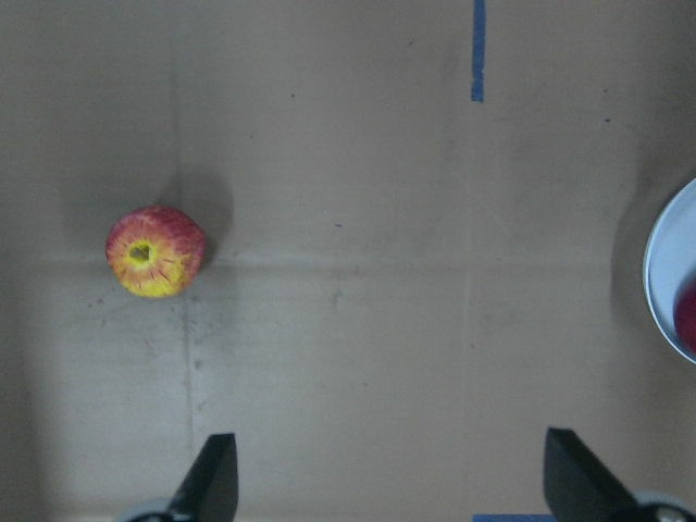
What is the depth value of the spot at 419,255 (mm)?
436
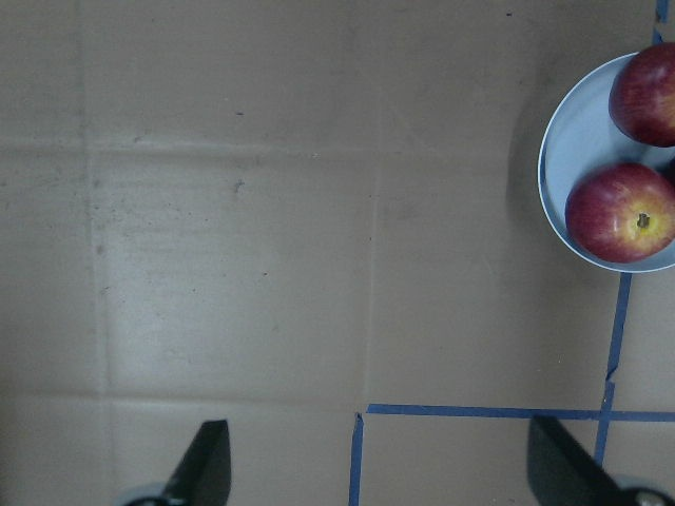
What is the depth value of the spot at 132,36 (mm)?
411
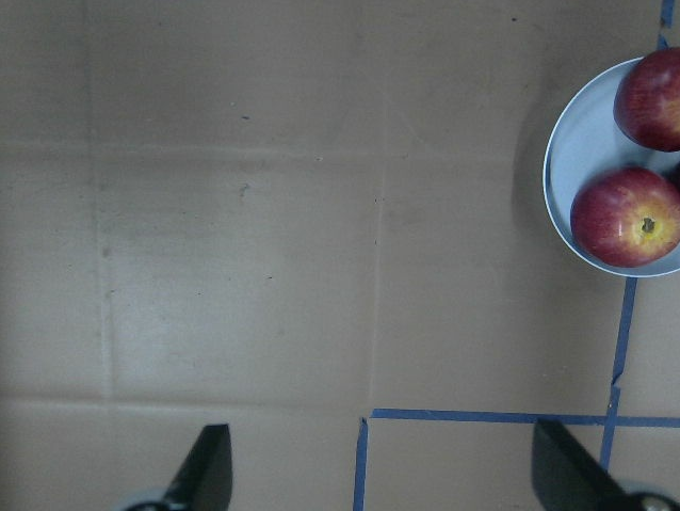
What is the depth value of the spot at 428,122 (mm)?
429
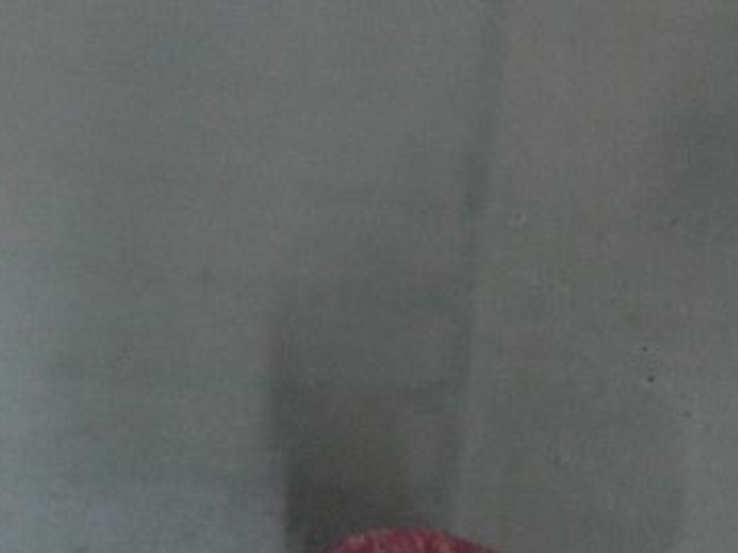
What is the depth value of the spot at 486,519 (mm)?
176
